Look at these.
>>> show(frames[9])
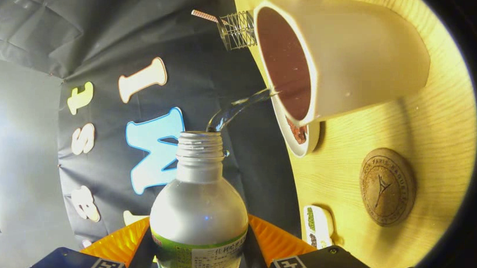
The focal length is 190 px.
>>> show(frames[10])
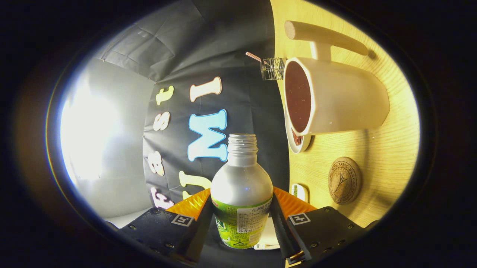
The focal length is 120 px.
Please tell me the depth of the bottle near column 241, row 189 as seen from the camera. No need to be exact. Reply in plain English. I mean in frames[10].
From the lens, the bottle near column 241, row 189 is about 94 mm away.
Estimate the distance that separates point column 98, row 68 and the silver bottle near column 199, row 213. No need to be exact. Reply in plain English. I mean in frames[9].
The 3D distance between point column 98, row 68 and the silver bottle near column 199, row 213 comes to 1229 mm.
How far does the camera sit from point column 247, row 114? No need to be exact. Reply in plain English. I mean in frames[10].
Point column 247, row 114 has a depth from the camera of 679 mm.
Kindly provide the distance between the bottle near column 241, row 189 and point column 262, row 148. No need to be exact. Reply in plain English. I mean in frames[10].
The straight-line distance between the bottle near column 241, row 189 and point column 262, row 148 is 550 mm.
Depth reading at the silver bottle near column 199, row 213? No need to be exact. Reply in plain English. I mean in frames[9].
The camera sees the silver bottle near column 199, row 213 at a depth of 92 mm.
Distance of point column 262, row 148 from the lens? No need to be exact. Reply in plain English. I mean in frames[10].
Relative to the camera, point column 262, row 148 sits at a depth of 634 mm.
